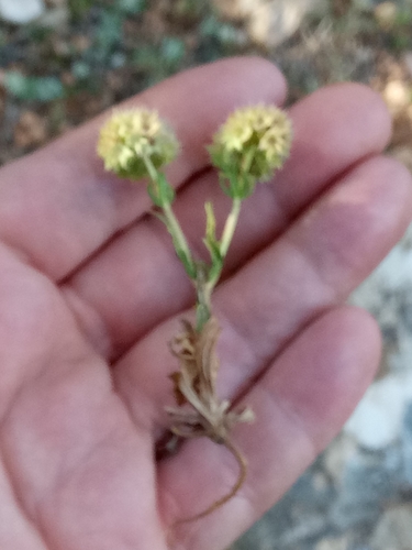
[request] The flower cluster at (251, 147) — depth, in mm? Tell me briefly.
[reply] Around 205 mm.
[request] how far away is the small plant specimen from the camera in this shot
I need it in mm. Tell me briefly.
[reply] I'd say 208 mm.
[request] I need the actual distance from the green stem at (213, 281) to the flower cluster at (251, 147), not the on-screen one. I need it in mm. Tell me briefly.
[reply] About 29 mm.
[request] Find the distance between the green stem at (213, 281) and the camera. I need it in mm. Tell me briefly.
[reply] I'd estimate 205 mm.
[request] Say how far point (244, 303) is from the small plant specimen at (240, 180). I need it in mm. Tell me briefly.
[reply] approx 28 mm
